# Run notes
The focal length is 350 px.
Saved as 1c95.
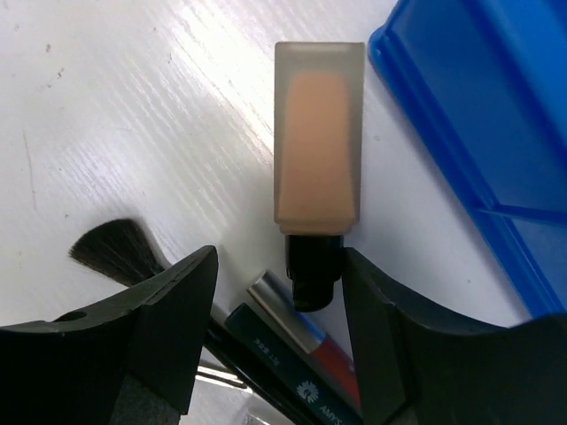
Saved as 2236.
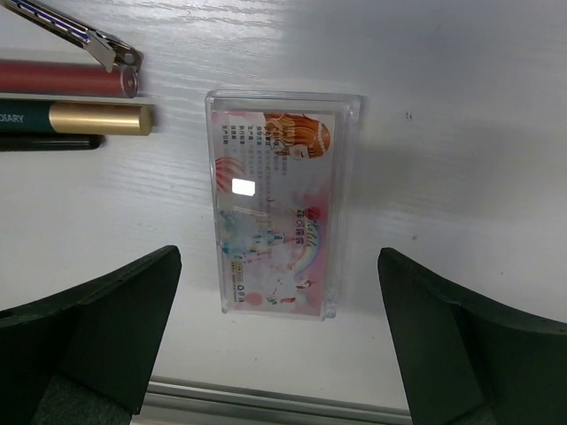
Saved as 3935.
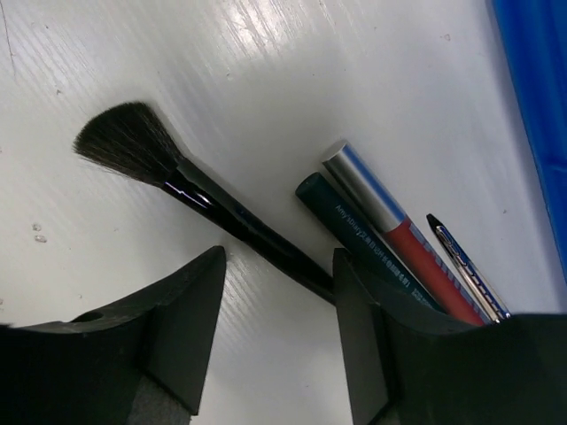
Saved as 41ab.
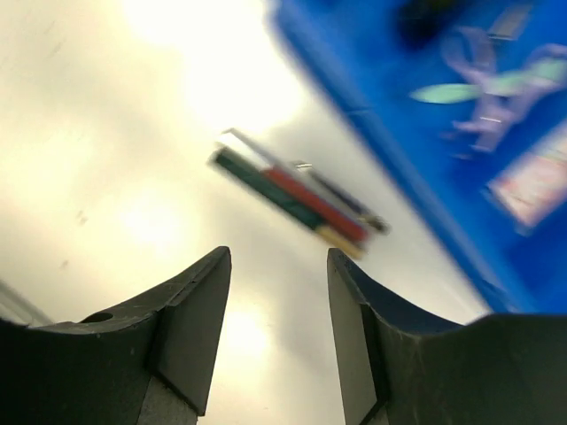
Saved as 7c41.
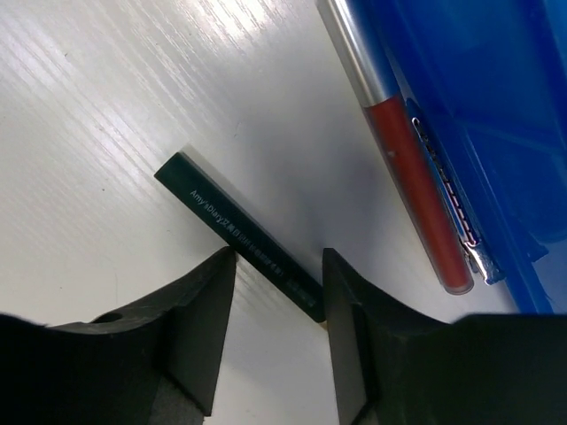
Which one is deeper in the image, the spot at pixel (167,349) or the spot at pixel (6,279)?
the spot at pixel (6,279)
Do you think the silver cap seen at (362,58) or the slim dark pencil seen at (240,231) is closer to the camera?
the silver cap
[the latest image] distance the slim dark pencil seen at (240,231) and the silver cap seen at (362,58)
about 78 millimeters
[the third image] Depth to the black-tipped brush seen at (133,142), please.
about 124 millimeters
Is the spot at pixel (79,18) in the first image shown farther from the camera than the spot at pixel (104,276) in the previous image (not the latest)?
no
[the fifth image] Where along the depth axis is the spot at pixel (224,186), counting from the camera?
about 138 millimeters
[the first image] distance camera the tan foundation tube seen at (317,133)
about 128 millimeters
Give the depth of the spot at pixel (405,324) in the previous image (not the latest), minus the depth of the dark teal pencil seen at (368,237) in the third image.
-72 millimeters
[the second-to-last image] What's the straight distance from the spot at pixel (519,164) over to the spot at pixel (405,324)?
about 236 millimeters
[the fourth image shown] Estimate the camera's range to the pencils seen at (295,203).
about 250 millimeters
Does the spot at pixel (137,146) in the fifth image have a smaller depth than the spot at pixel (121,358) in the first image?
no
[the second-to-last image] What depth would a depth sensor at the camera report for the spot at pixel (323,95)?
about 243 millimeters
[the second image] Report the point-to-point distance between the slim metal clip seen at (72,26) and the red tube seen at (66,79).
about 20 millimeters
